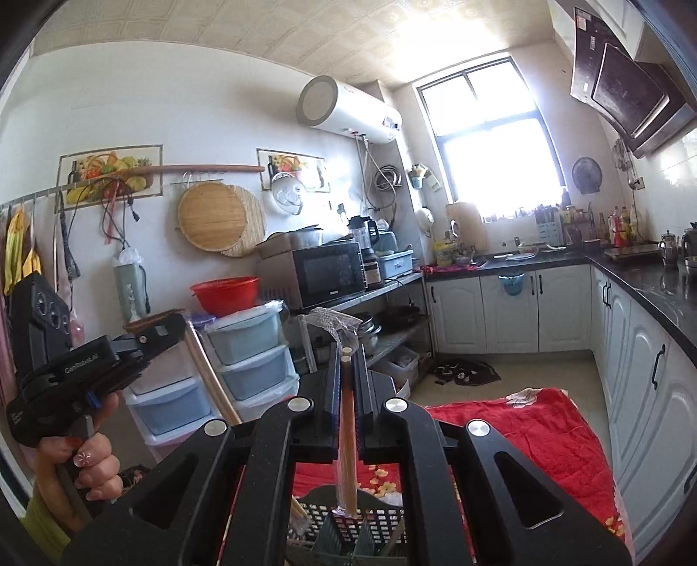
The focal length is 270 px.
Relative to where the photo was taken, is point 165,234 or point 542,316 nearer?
point 165,234

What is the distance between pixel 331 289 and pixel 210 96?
1.404 metres

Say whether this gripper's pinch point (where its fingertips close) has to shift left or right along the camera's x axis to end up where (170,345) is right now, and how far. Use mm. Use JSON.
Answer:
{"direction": "left", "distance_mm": 133}

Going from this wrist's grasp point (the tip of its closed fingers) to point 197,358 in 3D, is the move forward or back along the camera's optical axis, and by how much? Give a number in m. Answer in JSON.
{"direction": "forward", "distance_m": 0.046}

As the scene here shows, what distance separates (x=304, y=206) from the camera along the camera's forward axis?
1592mm

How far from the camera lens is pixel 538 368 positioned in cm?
143.5

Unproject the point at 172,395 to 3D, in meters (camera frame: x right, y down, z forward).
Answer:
(-0.581, 0.363, 0.705)

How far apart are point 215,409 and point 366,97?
84.10 inches

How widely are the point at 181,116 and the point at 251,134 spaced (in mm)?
467

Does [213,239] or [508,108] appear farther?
[508,108]

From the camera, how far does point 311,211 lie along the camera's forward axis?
169.1cm

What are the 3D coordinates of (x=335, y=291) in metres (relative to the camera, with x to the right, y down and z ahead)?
(-0.049, 0.024, 1.253)

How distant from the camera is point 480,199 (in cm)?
210.9

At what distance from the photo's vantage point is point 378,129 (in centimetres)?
186.3

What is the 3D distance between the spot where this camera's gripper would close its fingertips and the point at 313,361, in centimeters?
102.1

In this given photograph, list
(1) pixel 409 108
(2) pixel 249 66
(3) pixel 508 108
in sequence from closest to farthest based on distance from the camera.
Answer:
(2) pixel 249 66 → (3) pixel 508 108 → (1) pixel 409 108

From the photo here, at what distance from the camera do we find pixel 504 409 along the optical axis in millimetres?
482

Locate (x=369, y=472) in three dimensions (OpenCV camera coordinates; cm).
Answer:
(4.4, 35.1, 41.7)

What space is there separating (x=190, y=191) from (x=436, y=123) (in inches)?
91.64

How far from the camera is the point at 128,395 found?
625mm

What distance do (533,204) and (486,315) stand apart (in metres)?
1.081

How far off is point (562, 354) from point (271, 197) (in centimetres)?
217.2

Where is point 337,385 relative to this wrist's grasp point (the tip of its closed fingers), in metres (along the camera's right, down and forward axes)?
(-0.004, -0.001, -0.037)

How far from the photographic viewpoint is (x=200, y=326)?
823mm

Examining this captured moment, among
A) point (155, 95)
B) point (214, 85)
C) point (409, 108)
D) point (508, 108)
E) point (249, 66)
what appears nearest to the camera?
point (155, 95)

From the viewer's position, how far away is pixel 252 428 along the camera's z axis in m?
0.075
